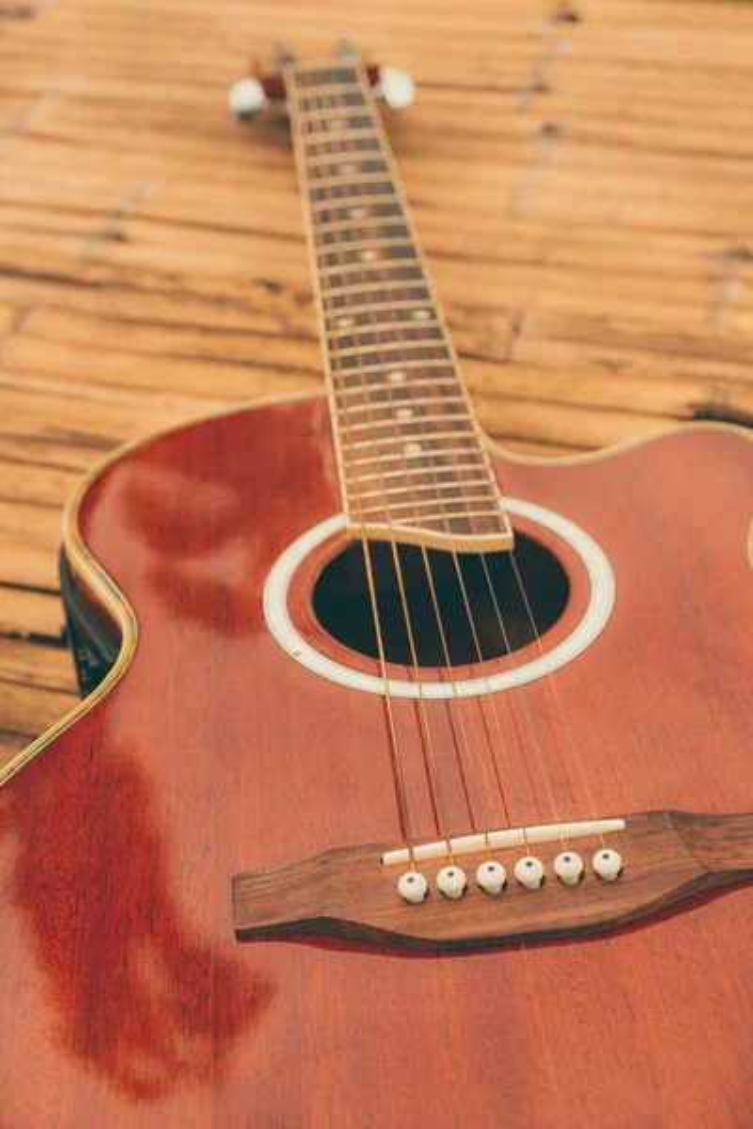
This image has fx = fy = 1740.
the sound hole at (454, 618) len (meters) = 0.11
shallower of the headstock at (275, 91) and the guitar string at (473, 625) = guitar string
the fretboard at (384, 332) real width (meters) = 0.05
the guitar string at (473, 625) / the headstock at (275, 91) distance (meters) = 0.51
